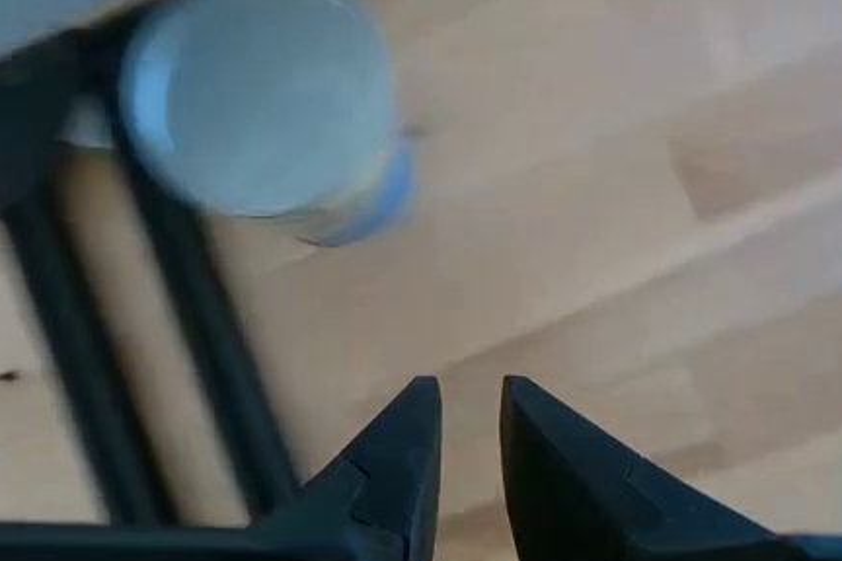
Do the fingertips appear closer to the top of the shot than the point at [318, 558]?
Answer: yes
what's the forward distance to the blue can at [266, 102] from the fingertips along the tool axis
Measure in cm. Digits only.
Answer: 8.1
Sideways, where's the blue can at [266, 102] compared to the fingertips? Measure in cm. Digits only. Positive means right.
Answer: -4.8
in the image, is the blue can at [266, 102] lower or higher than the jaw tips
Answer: higher
